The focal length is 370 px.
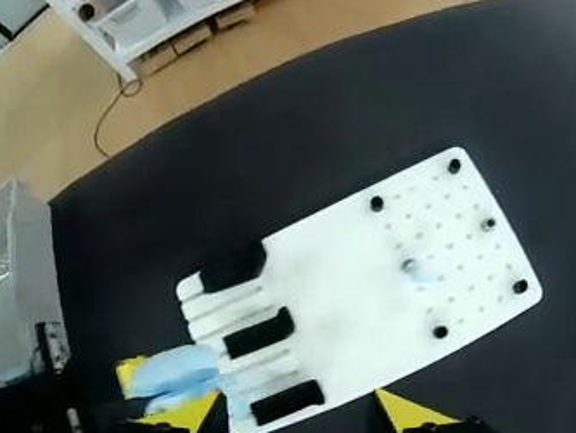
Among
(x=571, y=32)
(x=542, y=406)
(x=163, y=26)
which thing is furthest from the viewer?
(x=163, y=26)

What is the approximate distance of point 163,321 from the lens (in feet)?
1.100

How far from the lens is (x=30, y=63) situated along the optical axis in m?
2.058

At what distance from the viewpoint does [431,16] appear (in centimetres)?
37.2

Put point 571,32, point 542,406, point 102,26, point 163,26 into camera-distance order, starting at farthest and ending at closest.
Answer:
point 163,26, point 102,26, point 571,32, point 542,406

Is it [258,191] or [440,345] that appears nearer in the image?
[440,345]

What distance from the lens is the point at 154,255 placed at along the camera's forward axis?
36.1cm

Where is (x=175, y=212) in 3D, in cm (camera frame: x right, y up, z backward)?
(-11.7, 0.6, -37.0)

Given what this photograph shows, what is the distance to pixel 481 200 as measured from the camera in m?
0.290

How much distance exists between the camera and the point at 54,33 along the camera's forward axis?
208.0 centimetres

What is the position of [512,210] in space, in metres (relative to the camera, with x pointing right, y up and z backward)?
(0.199, 0.011, -0.283)

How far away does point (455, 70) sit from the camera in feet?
1.117

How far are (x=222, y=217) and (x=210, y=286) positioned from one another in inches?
3.11

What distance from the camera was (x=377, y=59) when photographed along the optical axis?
0.368 meters

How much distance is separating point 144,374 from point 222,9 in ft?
5.645

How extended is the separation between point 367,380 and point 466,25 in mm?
402

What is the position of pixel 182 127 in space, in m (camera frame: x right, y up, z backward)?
(-0.122, 0.106, -0.407)

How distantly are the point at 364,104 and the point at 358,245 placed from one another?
0.147m

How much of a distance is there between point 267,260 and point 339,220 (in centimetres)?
7.2

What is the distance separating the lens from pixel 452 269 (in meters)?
0.278

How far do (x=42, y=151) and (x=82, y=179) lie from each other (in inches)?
64.72

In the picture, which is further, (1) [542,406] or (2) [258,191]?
(2) [258,191]

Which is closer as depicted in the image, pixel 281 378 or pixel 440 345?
pixel 440 345
